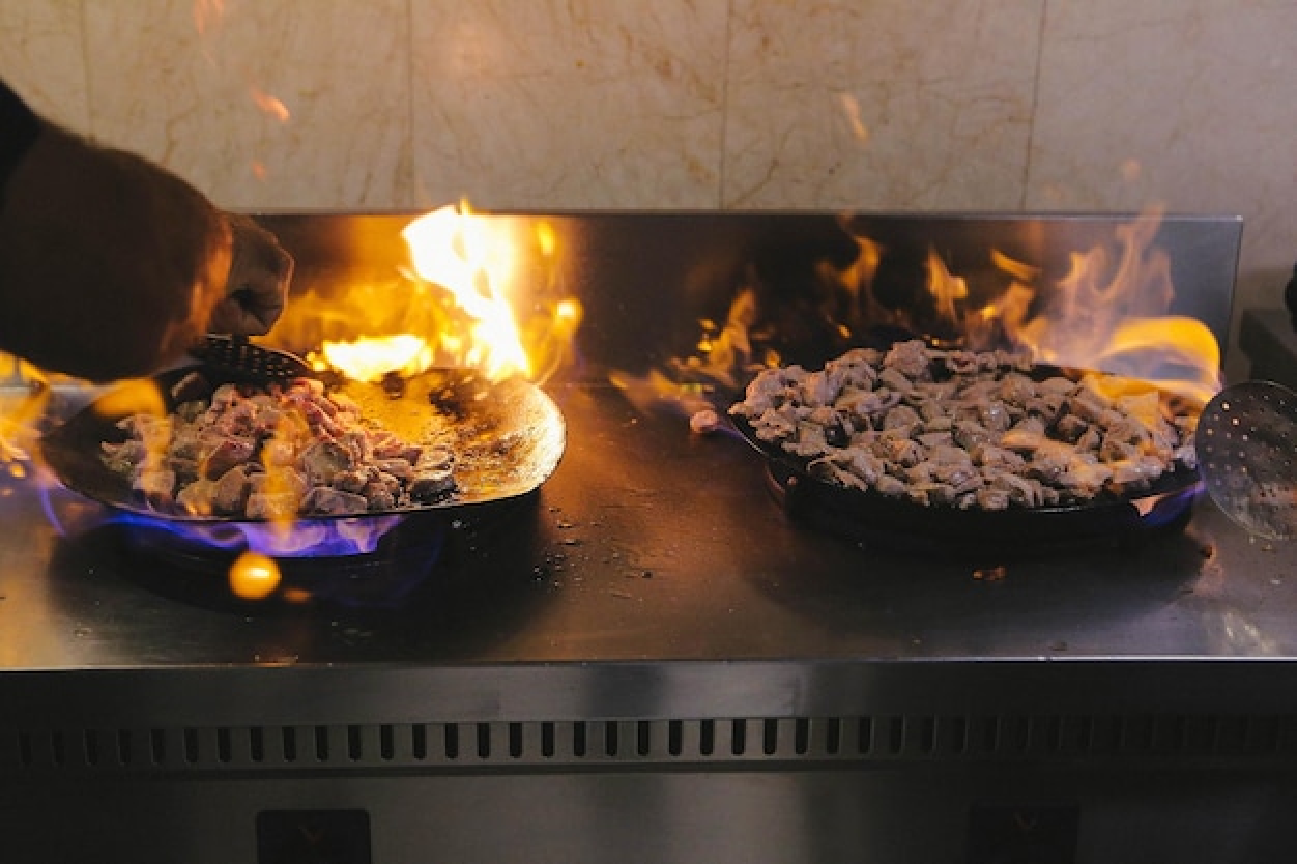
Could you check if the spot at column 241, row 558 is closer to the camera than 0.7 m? no
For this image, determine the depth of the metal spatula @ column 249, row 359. It's roughly 1.58 m from the lens.
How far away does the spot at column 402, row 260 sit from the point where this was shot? The camera is 1.72 m from the spot at column 402, row 260.
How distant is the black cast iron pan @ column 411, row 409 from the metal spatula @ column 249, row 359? It comes to 0.13 m.
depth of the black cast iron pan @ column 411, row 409 The black cast iron pan @ column 411, row 409 sits about 1.61 m away.
